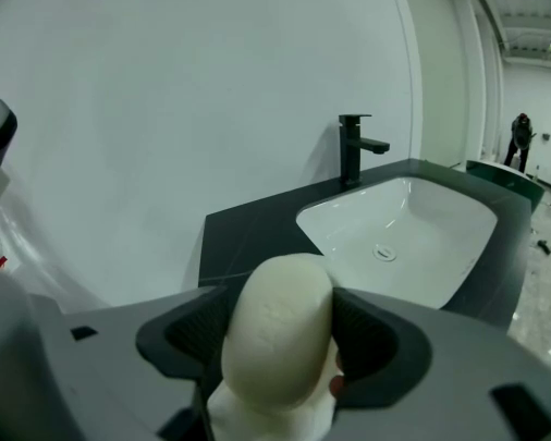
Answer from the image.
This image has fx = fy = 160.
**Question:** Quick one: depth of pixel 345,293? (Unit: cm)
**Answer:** Approximately 9.7 cm.

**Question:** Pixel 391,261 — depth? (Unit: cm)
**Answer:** Close to 35.5 cm.

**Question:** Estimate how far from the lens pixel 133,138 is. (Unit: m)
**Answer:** It's about 0.266 m away.

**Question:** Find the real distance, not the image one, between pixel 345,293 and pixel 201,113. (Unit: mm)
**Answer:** Looks like 390 mm.

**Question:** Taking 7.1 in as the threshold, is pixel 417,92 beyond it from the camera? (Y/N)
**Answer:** Y

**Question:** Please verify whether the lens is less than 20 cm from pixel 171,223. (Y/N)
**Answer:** N

